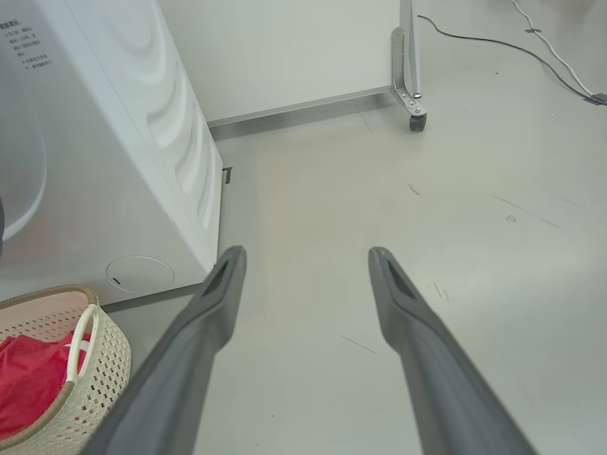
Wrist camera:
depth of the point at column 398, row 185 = 73.6cm
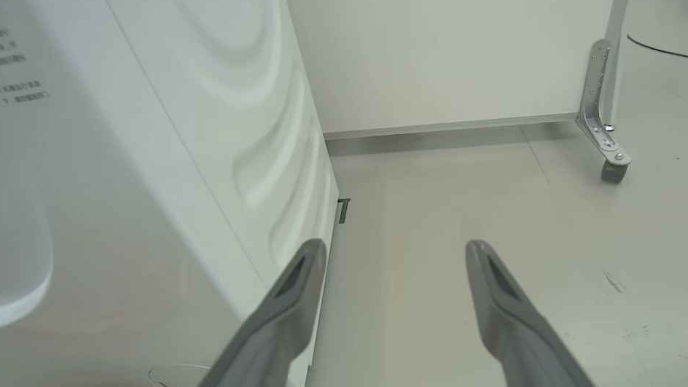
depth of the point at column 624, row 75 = 102.8cm
